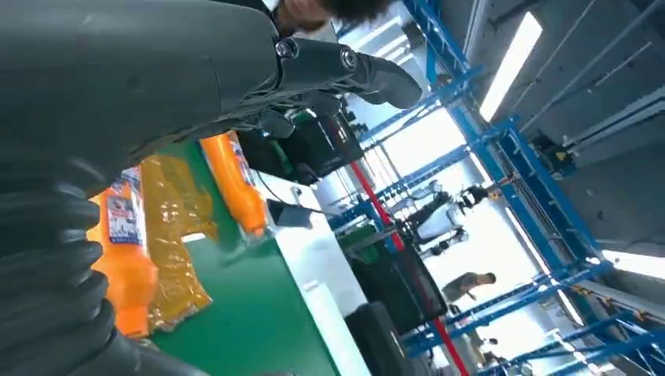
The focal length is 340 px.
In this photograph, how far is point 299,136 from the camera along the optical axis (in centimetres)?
234.6

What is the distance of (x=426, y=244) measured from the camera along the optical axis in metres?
3.172

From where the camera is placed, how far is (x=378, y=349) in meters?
0.899
